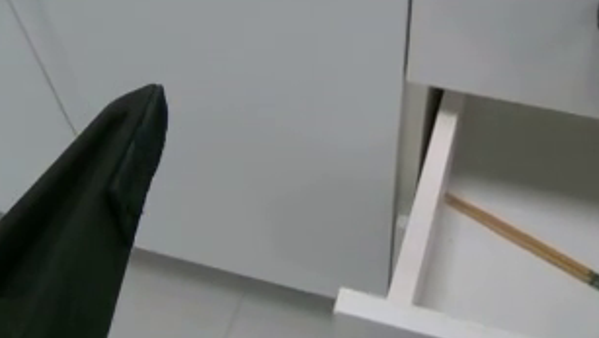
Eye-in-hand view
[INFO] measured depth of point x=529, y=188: 0.675 metres
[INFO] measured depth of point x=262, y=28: 0.552 metres
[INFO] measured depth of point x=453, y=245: 0.643 metres
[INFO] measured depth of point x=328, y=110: 0.600 metres
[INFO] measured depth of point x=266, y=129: 0.652 metres
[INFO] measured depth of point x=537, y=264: 0.623 metres
